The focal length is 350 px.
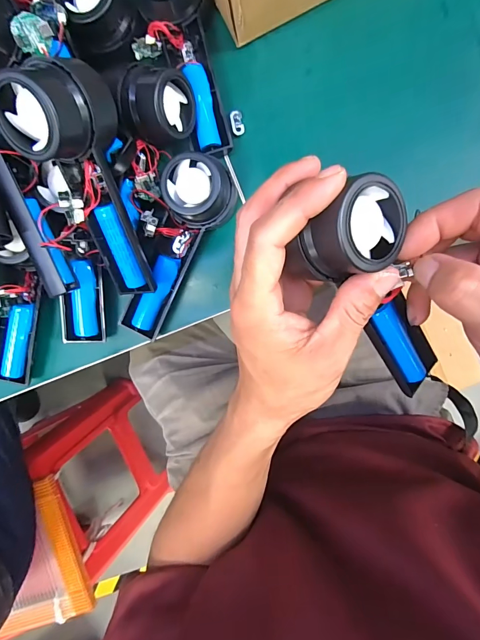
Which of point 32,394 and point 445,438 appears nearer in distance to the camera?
point 445,438

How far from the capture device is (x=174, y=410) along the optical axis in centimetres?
50.0

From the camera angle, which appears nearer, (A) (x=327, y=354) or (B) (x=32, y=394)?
(A) (x=327, y=354)

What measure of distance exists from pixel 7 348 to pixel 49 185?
0.500 feet

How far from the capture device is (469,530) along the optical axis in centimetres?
23.8

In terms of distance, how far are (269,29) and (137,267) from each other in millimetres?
231

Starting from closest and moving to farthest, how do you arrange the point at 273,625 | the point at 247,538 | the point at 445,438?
the point at 273,625 < the point at 247,538 < the point at 445,438

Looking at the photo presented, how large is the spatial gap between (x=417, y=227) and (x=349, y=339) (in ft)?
0.228

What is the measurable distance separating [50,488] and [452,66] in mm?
782

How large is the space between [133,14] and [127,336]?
27.3 centimetres

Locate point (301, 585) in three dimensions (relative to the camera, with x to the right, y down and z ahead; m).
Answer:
(0.040, 0.169, 0.230)

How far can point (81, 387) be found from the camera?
3.659 ft

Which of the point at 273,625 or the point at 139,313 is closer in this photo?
the point at 273,625

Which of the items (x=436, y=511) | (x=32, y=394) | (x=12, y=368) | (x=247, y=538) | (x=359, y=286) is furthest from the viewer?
(x=32, y=394)

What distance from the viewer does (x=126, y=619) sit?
0.274 metres

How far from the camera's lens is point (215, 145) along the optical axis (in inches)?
11.66

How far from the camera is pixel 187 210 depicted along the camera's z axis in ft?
0.894

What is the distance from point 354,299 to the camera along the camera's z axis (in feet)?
0.612

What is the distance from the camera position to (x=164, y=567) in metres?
0.306

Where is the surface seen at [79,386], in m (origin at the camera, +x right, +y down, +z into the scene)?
(-0.500, 0.205, 1.113)

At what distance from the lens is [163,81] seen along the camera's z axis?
0.817ft

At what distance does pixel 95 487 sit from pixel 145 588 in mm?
901

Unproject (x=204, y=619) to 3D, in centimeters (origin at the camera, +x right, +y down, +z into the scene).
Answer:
(-2.2, 19.0, 23.2)
